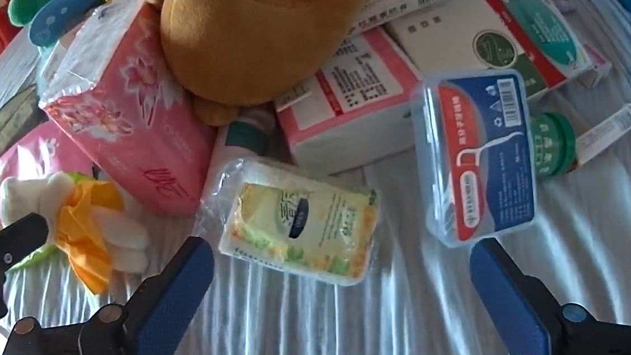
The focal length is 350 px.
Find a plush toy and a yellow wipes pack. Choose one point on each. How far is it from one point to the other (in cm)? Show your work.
Plush toy: pixel (81, 219), depth ≈ 14.0 cm
Yellow wipes pack: pixel (298, 225), depth ≈ 16.2 cm
Gap across the image ≈ 11.7 cm
Depth gap = 16.2 - 14.0 = 2.2 cm
Distance = √(gap across the image² + depth gap²) = √(11.7² + 2.2²) = 11.9 cm
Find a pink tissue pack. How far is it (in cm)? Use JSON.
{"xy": [137, 107], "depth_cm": 13.6}
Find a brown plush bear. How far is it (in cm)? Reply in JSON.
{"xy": [248, 8], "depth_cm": 13.7}
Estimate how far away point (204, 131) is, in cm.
18.8
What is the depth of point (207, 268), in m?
0.105
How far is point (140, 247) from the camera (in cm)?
17.8
